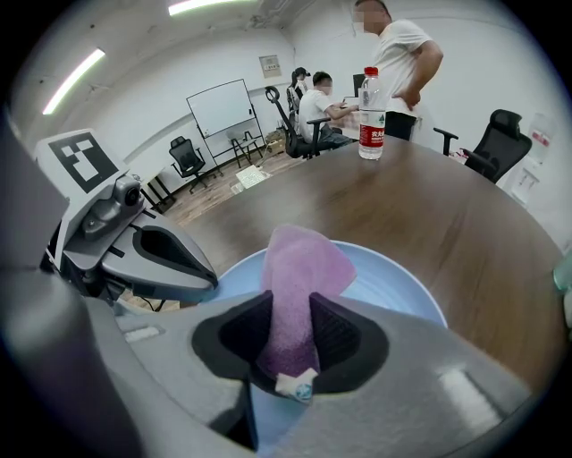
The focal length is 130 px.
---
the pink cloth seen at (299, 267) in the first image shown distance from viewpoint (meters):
0.11
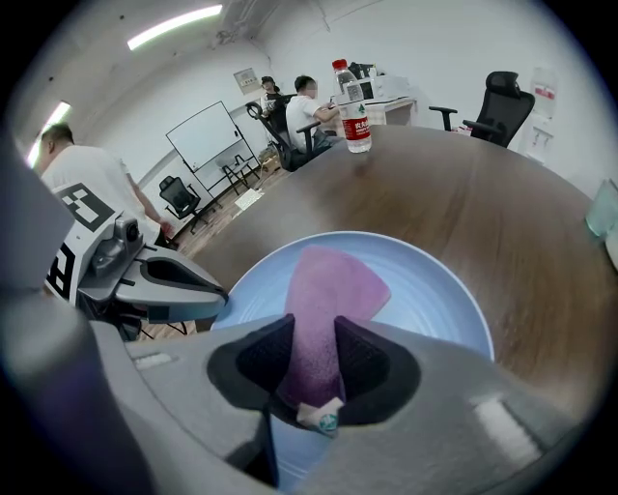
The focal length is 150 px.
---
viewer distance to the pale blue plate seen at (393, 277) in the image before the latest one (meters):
0.11
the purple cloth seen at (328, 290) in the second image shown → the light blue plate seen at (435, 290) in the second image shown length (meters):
0.09
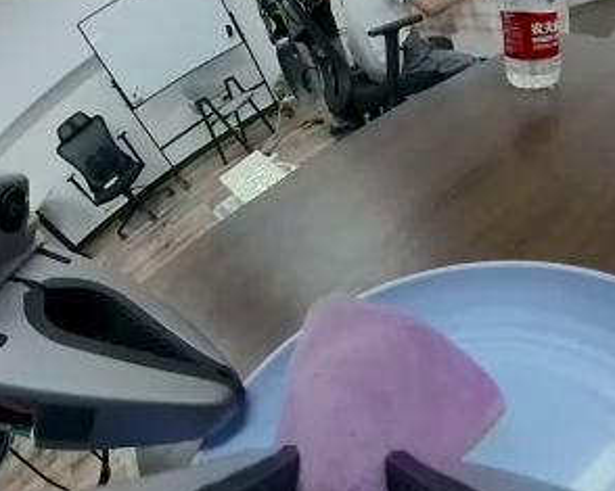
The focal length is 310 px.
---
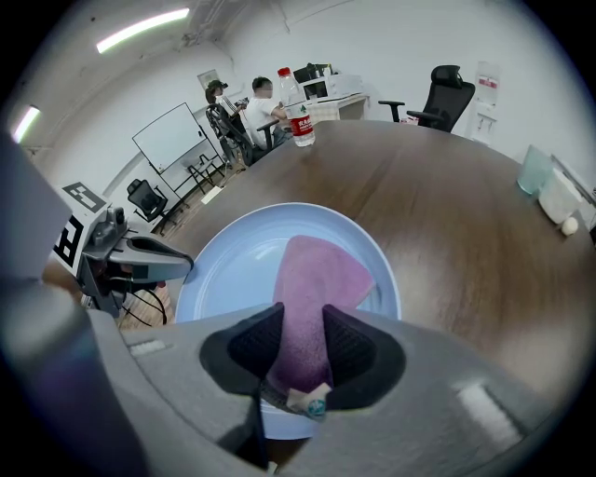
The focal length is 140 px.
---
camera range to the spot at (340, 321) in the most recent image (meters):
0.08
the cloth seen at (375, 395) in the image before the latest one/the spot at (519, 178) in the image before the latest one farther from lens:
spot at (519, 178) in the image before the latest one
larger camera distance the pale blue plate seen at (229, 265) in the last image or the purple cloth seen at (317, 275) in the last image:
pale blue plate
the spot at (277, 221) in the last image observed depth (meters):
0.20
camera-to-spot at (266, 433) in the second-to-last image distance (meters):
0.13
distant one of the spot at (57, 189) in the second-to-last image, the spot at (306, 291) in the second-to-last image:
spot at (57, 189) in the second-to-last image
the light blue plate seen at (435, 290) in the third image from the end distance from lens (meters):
0.10
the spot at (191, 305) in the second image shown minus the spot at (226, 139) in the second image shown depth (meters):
-2.28
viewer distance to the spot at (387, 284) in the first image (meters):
0.11
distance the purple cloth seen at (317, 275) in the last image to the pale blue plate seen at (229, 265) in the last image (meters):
0.14
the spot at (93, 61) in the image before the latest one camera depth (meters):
2.65
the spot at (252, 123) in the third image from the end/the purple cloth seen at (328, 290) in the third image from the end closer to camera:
purple cloth seen at (328, 290) in the third image from the end
